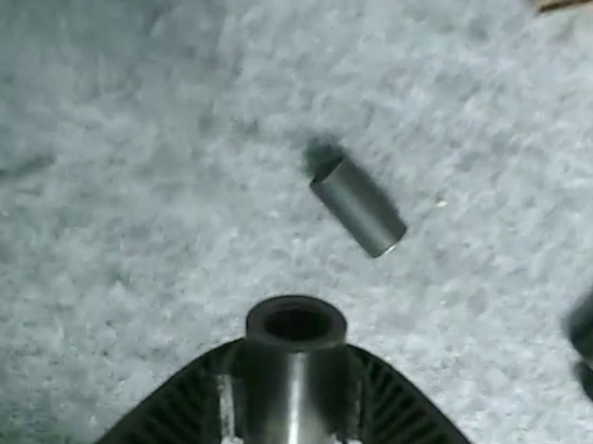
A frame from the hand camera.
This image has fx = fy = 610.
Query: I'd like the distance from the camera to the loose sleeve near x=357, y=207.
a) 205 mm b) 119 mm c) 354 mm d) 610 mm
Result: a
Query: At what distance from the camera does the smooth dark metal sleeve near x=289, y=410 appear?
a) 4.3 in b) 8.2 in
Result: a
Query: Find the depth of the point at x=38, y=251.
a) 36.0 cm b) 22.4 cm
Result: b
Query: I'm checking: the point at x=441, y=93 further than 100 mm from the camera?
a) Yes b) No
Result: a
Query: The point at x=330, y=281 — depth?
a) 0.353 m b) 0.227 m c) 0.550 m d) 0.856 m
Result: b
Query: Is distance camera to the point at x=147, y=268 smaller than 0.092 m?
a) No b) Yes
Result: a
